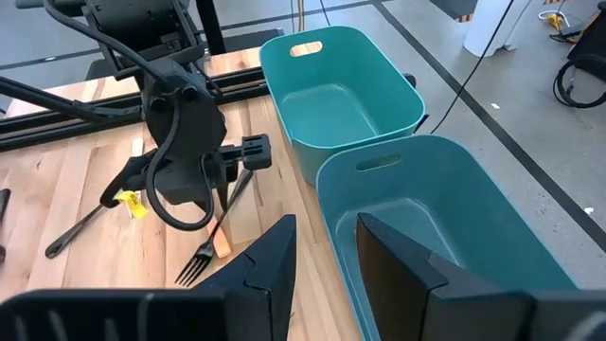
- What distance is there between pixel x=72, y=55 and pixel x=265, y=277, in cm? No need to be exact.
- Around 303 centimeters.
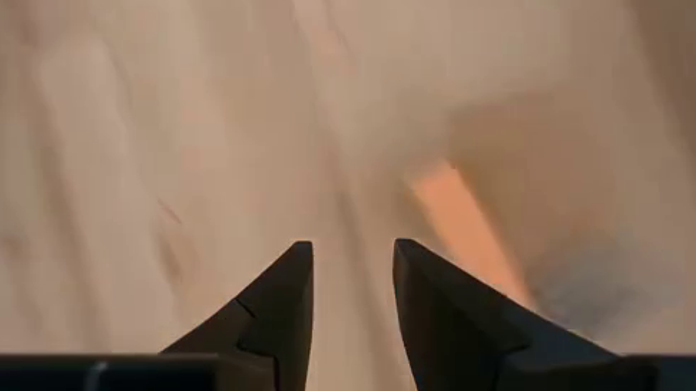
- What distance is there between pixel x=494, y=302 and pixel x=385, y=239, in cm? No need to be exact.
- Around 11 centimeters.
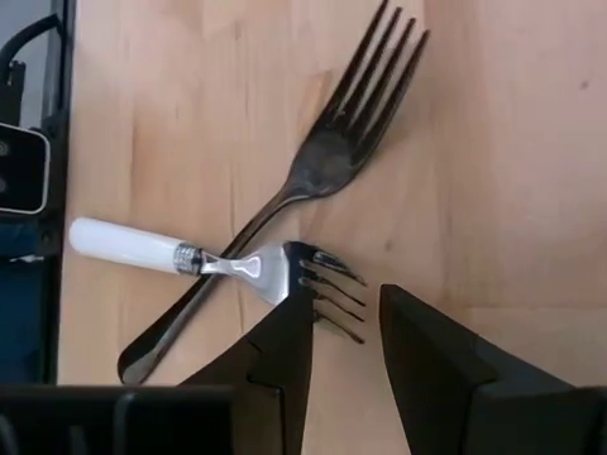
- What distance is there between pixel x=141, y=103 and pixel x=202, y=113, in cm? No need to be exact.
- Around 4 centimeters.
